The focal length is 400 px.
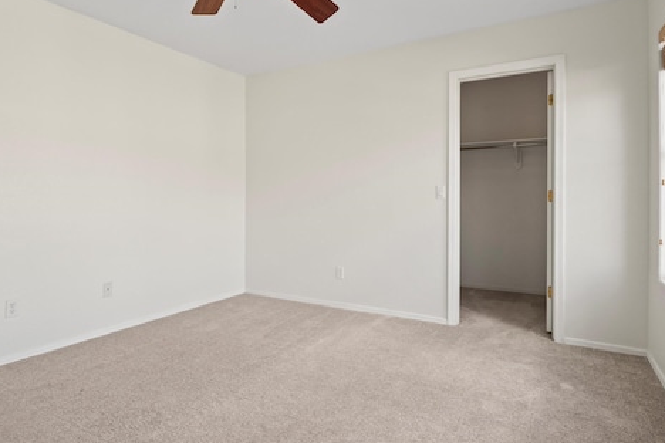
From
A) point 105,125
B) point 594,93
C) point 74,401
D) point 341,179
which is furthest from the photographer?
point 341,179

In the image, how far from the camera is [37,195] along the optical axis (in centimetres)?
296

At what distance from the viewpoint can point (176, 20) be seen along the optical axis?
3.15 meters

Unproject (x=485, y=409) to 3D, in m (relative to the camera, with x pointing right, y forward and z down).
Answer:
(0.81, 2.16, 0.99)

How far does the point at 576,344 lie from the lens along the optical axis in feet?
9.87

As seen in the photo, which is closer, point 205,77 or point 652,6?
point 652,6

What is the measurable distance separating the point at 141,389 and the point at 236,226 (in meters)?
2.40

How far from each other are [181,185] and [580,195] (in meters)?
3.56

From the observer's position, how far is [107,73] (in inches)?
130

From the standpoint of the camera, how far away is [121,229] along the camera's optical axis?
3.52 metres

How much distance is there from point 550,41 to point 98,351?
415 centimetres

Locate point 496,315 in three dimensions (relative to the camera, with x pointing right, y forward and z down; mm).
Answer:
(1546, 3753, 875)

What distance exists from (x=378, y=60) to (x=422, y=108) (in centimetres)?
69

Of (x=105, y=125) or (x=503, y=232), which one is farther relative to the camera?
(x=503, y=232)

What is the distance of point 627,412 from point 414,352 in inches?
49.8

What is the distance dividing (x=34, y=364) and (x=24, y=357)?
185 millimetres

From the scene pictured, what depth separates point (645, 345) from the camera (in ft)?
9.17

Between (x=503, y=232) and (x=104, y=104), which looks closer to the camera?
(x=104, y=104)

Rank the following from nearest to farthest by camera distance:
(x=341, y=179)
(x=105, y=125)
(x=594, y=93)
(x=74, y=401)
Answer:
(x=74, y=401) < (x=594, y=93) < (x=105, y=125) < (x=341, y=179)

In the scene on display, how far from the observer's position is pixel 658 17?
2.37m

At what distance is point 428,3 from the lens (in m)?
2.81

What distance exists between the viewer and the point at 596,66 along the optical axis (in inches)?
111

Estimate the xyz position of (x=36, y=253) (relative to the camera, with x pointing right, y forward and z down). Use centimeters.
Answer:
(-214, 297, 22)
